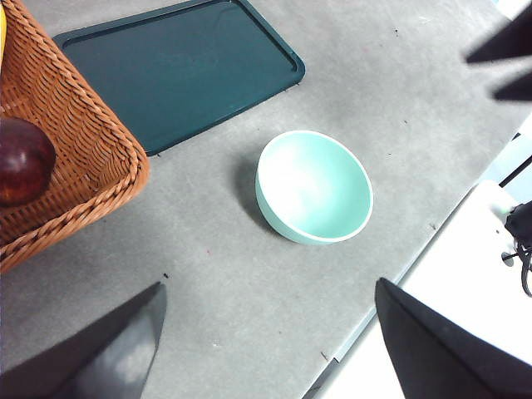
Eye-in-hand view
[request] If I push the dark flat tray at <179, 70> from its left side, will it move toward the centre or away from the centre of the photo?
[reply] toward the centre
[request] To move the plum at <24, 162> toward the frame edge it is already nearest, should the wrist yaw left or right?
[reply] right
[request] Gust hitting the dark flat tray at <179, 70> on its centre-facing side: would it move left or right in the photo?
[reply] left
